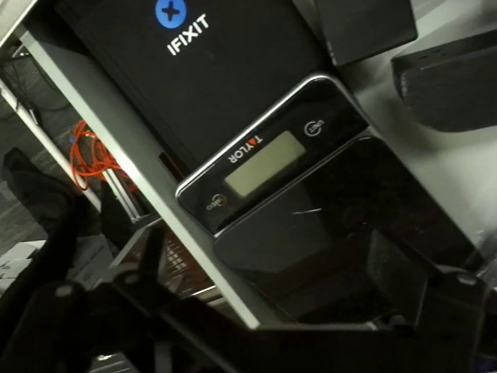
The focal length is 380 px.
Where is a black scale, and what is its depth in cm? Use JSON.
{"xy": [305, 187], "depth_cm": 27.2}
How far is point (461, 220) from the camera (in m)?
0.29
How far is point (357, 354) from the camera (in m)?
0.09
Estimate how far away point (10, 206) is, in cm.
156.5
